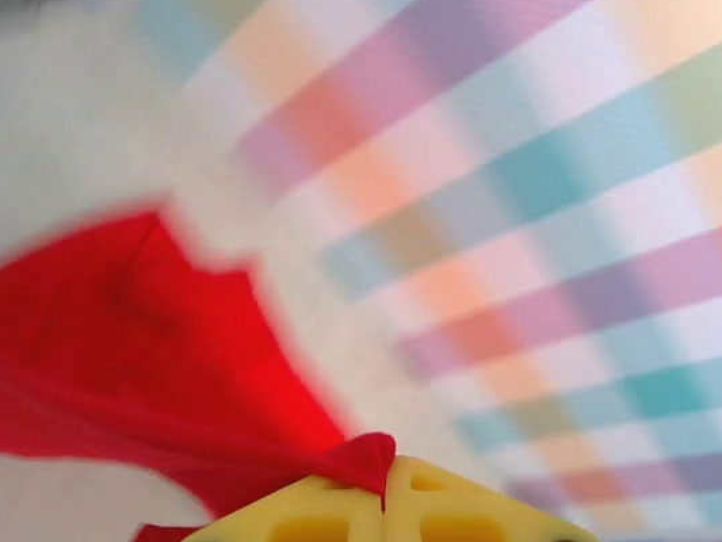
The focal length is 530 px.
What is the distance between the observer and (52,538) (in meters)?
0.39

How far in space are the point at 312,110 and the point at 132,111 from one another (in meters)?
0.19

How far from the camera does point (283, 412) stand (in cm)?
54.2

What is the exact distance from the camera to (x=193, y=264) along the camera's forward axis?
547 mm

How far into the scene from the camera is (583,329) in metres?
0.66

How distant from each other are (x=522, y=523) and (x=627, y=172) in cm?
53.9

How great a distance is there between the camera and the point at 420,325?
74.3cm

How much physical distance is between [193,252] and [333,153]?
0.20 meters

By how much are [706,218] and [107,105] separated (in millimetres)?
621

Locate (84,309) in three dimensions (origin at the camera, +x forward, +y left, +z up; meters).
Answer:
(0.439, 0.225, -0.032)

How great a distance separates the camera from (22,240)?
44.5 cm

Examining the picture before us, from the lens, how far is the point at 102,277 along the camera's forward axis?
1.516ft

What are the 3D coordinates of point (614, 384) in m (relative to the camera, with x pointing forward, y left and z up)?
(0.690, -0.338, -0.151)

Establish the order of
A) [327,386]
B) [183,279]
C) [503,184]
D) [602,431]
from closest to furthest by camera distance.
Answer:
[183,279] → [503,184] → [327,386] → [602,431]

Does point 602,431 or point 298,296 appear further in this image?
point 602,431

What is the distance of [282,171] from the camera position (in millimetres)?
665

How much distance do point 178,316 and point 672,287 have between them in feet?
1.73

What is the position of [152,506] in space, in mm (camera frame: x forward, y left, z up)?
(445, 175, -198)

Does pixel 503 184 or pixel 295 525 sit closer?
pixel 295 525

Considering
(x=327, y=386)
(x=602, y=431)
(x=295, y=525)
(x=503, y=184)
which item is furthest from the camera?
(x=602, y=431)

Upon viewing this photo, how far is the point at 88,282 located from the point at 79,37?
0.28 meters

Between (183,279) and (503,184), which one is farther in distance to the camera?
(503,184)

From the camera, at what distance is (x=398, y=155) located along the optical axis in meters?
0.60
